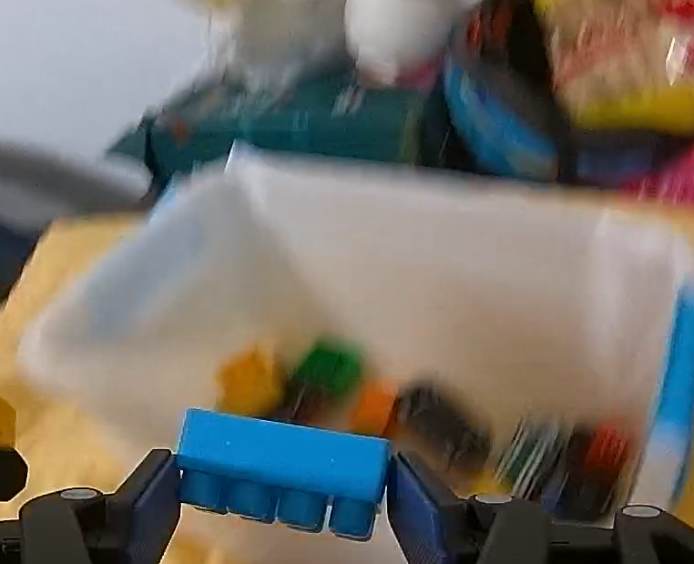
### I'm wondering how far the long blue brick seen at (281,469) is from the spot at pixel (19,391).
0.391 m

### Estimate the camera's range to the long blue brick seen at (281,469).
0.128 m

### Could you figure out which of the spot at pixel (208,534) and the spot at pixel (19,391) is farther away?
The spot at pixel (19,391)

### Depth estimate for the spot at pixel (200,29), please.
0.768 m

### Estimate depth: the spot at pixel (232,372).
0.413 m

### Please report the distance between the lens and the spot at pixel (273,22).
0.589 m

### What depth does the camera see the spot at pixel (303,446) at?
0.132 m

